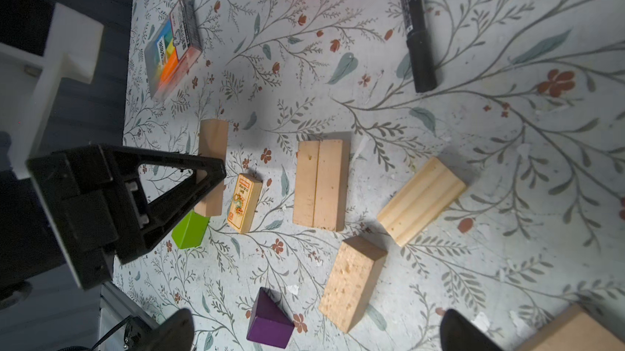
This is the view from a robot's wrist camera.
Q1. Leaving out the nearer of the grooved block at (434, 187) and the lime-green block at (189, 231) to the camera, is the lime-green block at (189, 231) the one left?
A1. yes

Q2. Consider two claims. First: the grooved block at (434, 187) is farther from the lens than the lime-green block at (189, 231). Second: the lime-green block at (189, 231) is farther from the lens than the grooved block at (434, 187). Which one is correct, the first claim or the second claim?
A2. the second claim

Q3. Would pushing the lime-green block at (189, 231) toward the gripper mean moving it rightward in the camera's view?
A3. yes

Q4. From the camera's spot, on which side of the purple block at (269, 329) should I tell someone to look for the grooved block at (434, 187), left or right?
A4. right

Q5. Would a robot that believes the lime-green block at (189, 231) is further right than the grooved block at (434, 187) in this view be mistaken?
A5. yes

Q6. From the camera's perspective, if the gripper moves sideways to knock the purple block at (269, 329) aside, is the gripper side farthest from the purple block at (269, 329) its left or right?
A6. right

